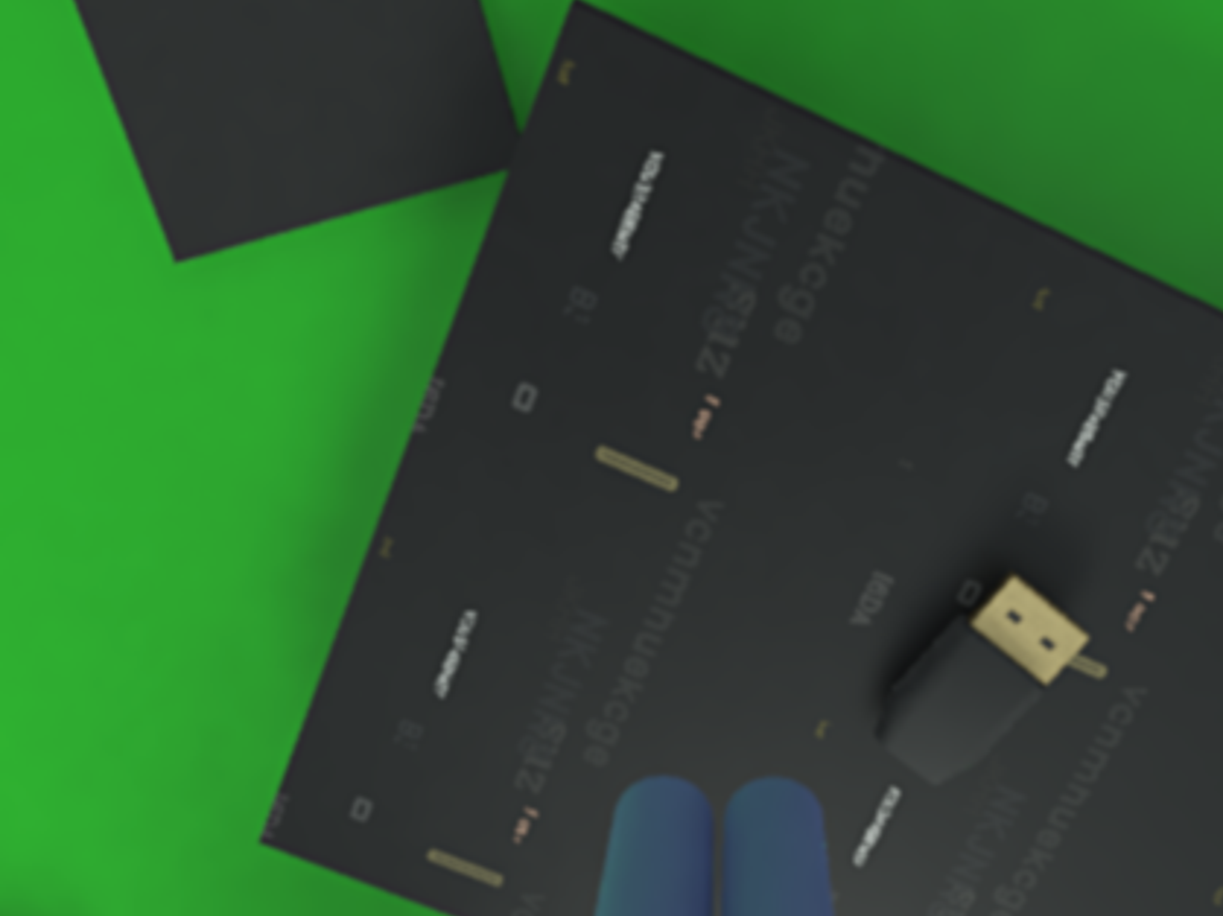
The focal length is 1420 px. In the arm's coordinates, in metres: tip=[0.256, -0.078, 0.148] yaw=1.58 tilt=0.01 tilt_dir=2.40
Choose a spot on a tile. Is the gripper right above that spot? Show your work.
Tile: pixel (293, 86)
Where the gripper would land: (726, 574)
Gap right in the picture ≈ -0.061 m
Gap up in the picture ≈ 0.064 m
Picture right, in the arm's axes = (cos(yaw), sin(yaw)) = (cos(1.58), sin(1.58)) = (-0.009, 1.000)
Picture up, in the arm's axes = (-sin(yaw), cos(yaw)) = (-1.000, -0.009)
Move = gap right · picture right + gap up · picture up = -0.061 · (-0.009, 1.000) + 0.064 · (-1.000, -0.009) = (-0.063, -0.062) m
Goal = tip + move = (0.256, -0.078) + (-0.063, -0.062) = (0.193, -0.140) m
Length of the move = √((-0.063)² + (-0.062)²) = 0.088 m
Lined up (within 0.02 m)? 0.088 ≥ 0.02, so no
